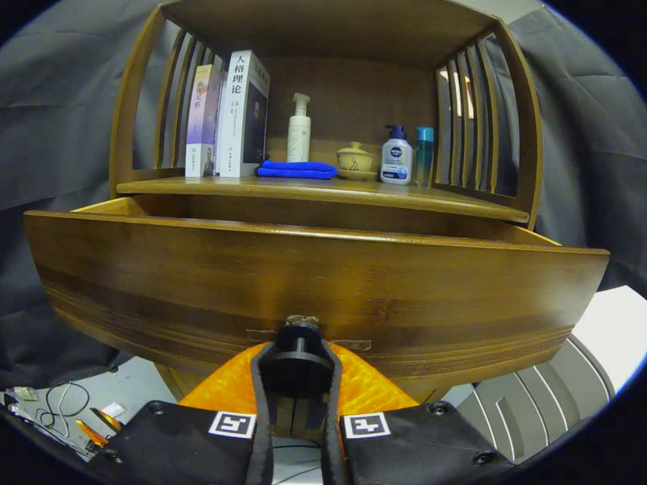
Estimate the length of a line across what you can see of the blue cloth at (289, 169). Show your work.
Physical size ≈ 13.6 cm
Edges: (258, 168), (336, 171)
Size in the image = √((336 − 258)² + (171 − 168)²) = 78 px
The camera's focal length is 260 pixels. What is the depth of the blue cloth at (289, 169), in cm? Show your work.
Depth = focal length × physical size ÷ size in the image = 260 × 13.6 ÷ 78 = 45.3 cm
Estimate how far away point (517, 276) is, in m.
0.12
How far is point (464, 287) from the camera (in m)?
0.13
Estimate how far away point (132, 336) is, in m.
0.16
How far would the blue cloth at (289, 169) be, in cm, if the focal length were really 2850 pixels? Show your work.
Depth = focal length × physical size ÷ size in the image = 2850 × 13.6 ÷ 78 = 496.9 cm
